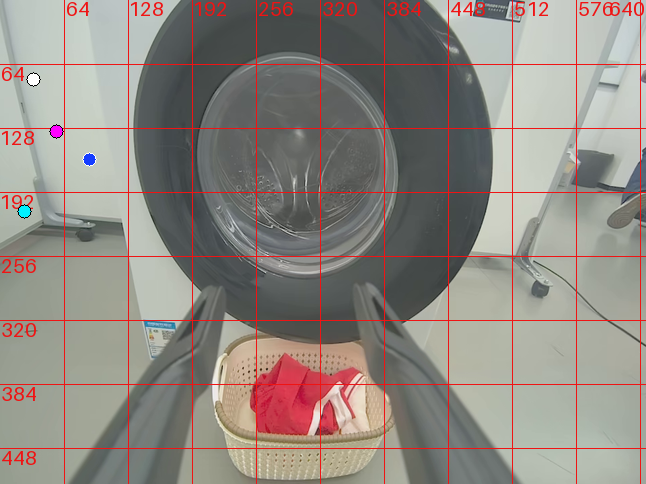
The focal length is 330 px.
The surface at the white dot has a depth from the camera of 89.6 cm.
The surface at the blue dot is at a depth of 100.1 cm.
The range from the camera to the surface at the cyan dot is 97.0 cm.
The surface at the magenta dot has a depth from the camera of 96.1 cm.
